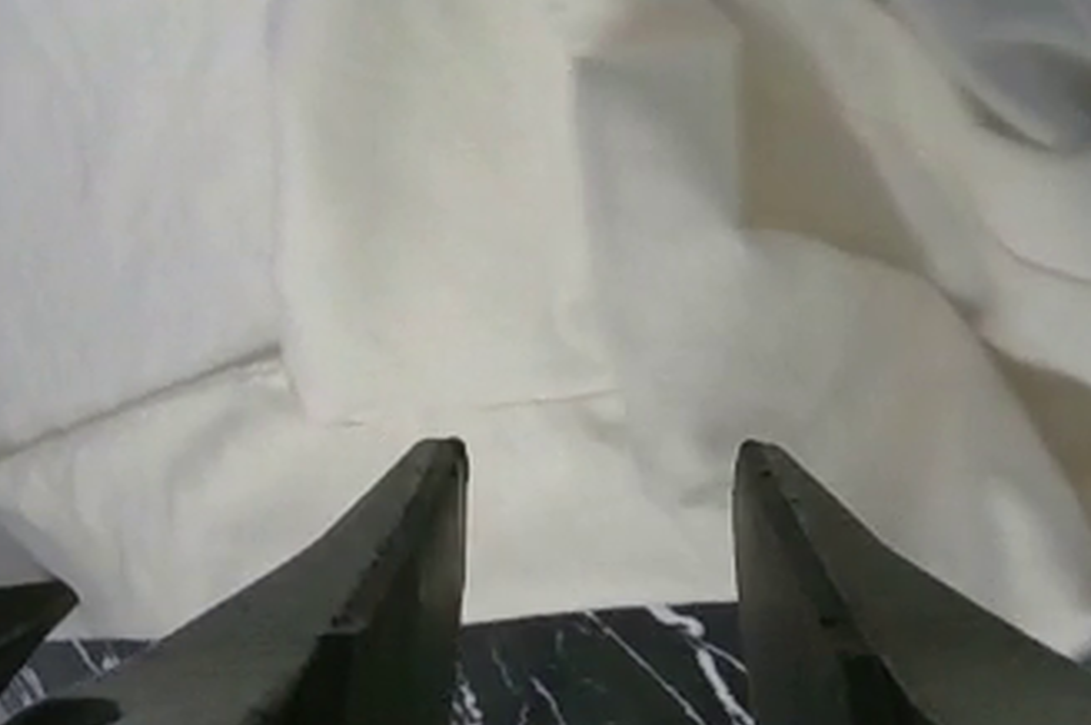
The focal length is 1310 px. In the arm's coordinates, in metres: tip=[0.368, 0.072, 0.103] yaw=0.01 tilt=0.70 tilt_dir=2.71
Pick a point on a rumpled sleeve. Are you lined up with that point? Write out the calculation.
Rumpled sleeve: at (869, 121)
Going straight down, the gripper lands at: (940, 166)
Error right in the picture ~ -0.014 m
Error up in the picture ~ 0.004 m
Picture right, in the arm's axes = (cos(yaw), sin(yaw)) = (cos(0.01), sin(0.01)) = (1.000, 0.010)
Picture up, in the arm's axes = (-sin(yaw), cos(yaw)) = (-0.010, 1.000)
Move = error right * picture right + error up * picture up = -0.014 * (1.000, 0.010) + 0.004 * (-0.010, 1.000) = (-0.014, 0.004) m
Target = tip + move = (0.368, 0.072) + (-0.014, 0.004) = (0.354, 0.076) m
Length of the move = sqrt((-0.014)**2 + 0.004**2) = 0.015 m
Lined up (within 0.02 m)? 0.015 < 0.02, so yes
